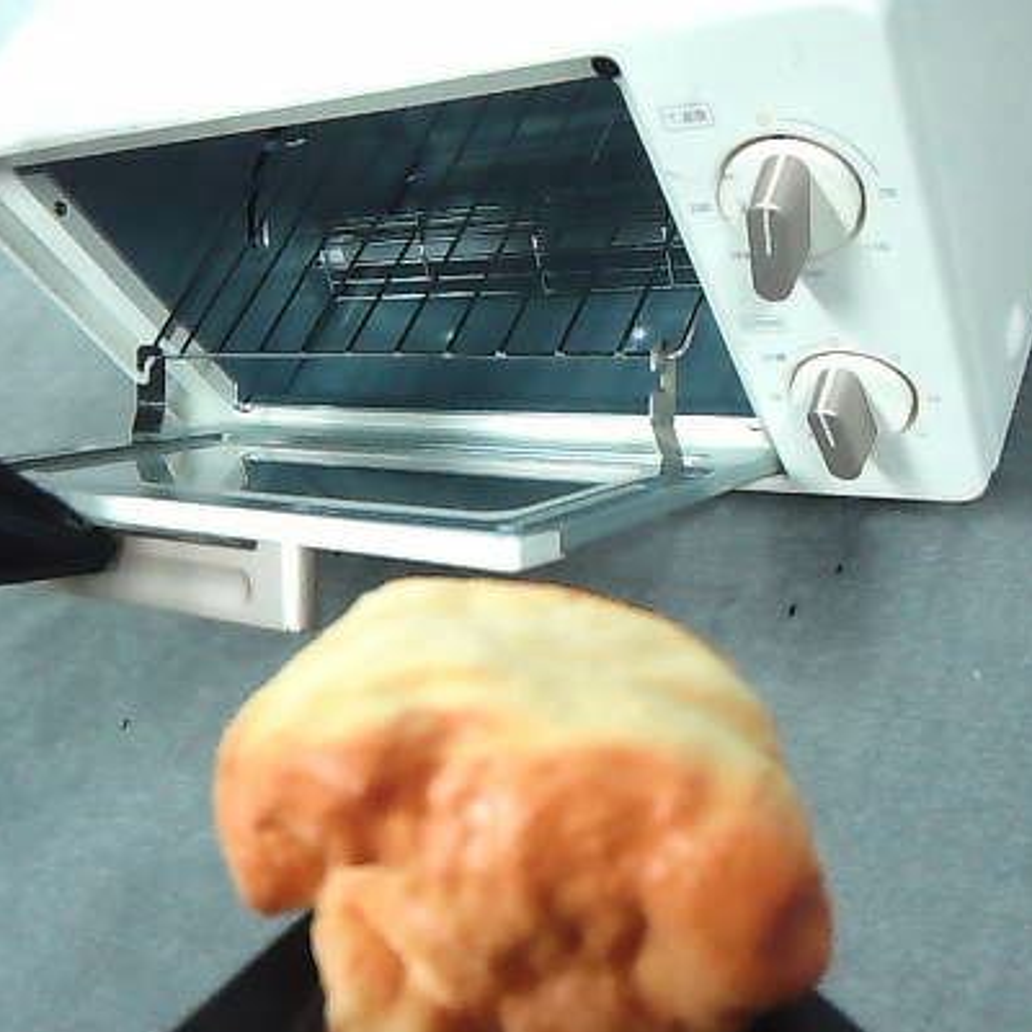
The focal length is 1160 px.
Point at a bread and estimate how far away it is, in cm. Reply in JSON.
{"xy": [527, 852], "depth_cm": 7.7}
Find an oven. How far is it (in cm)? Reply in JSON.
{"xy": [875, 156], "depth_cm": 26.7}
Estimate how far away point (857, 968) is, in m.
0.334
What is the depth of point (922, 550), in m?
0.395
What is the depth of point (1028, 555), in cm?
37.7
